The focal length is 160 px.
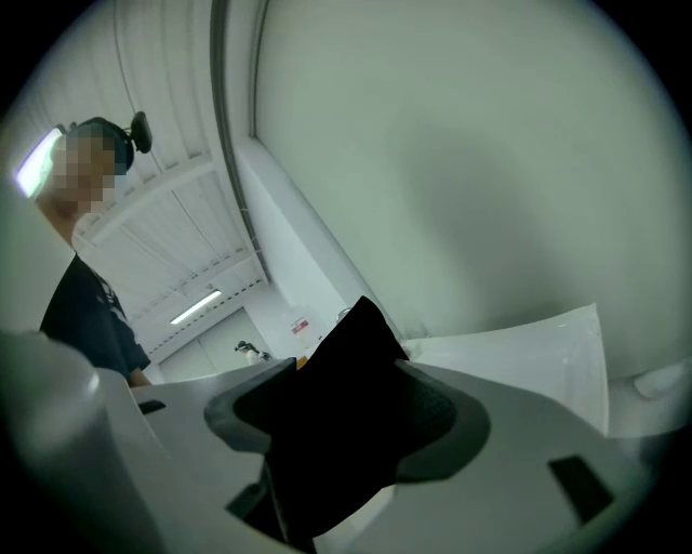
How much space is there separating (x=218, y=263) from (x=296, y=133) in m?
2.636

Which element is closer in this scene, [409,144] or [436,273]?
[409,144]

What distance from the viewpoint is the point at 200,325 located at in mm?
3322

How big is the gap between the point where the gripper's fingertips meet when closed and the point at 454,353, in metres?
0.392

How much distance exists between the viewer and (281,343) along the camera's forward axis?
3.609 m

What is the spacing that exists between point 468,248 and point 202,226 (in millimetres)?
2520

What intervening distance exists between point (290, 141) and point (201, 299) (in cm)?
307.2

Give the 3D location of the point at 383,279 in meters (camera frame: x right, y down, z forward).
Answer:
(0.167, 0.008, 0.687)

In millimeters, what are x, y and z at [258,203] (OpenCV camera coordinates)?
(-670, -581, 1128)

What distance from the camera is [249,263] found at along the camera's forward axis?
3050 mm

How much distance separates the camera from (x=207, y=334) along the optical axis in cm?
338.4

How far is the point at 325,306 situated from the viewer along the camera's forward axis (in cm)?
106.1

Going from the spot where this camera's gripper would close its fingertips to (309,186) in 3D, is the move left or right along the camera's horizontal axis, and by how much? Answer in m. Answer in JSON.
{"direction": "left", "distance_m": 0.172}

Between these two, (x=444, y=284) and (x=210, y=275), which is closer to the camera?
(x=444, y=284)

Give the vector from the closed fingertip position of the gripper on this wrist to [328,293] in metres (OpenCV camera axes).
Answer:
(-0.081, 0.033, 0.766)

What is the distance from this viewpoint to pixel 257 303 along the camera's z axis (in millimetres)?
3808

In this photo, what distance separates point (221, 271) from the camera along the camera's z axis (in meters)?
2.370

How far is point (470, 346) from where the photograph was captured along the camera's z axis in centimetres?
30.5

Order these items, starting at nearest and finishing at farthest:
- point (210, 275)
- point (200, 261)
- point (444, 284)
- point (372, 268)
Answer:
point (444, 284), point (372, 268), point (200, 261), point (210, 275)

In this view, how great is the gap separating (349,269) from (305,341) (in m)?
1.082

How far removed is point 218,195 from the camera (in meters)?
1.452

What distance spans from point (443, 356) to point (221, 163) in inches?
76.56

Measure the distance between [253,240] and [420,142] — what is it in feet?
8.693

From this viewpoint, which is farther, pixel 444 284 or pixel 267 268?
pixel 267 268

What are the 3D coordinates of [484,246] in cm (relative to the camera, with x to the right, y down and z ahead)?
(33.5, -7.6, 31.4)

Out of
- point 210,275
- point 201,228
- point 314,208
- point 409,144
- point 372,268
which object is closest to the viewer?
point 409,144

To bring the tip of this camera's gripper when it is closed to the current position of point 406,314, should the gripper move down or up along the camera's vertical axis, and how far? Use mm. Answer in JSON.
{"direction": "down", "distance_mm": 105}
